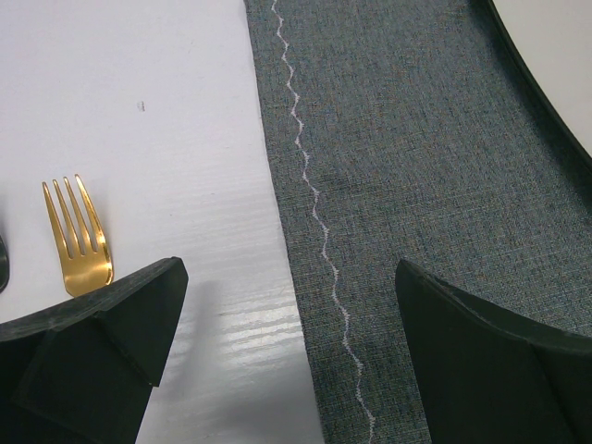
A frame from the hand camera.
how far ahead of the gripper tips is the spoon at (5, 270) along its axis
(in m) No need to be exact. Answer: 0.01 m
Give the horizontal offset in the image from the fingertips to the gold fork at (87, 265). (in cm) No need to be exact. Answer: left 10 cm
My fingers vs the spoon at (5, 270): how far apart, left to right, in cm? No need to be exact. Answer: left 14 cm
